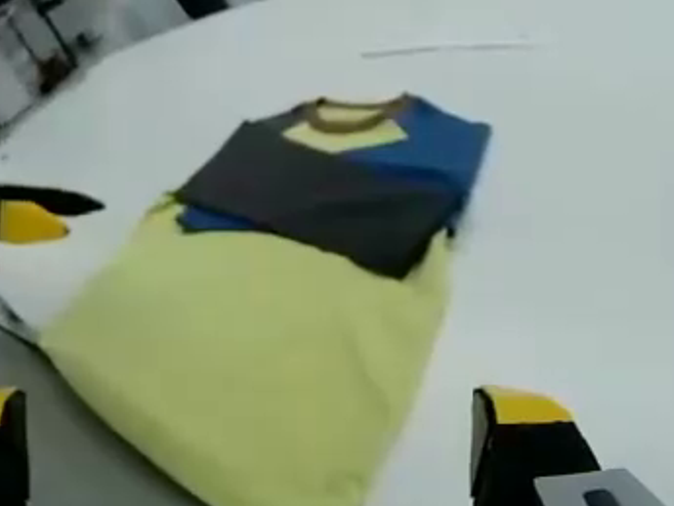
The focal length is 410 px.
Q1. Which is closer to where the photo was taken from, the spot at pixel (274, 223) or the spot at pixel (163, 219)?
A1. The spot at pixel (274, 223).

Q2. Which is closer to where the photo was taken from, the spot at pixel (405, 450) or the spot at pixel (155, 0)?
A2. The spot at pixel (405, 450).

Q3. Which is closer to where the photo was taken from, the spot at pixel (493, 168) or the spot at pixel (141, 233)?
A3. The spot at pixel (493, 168).

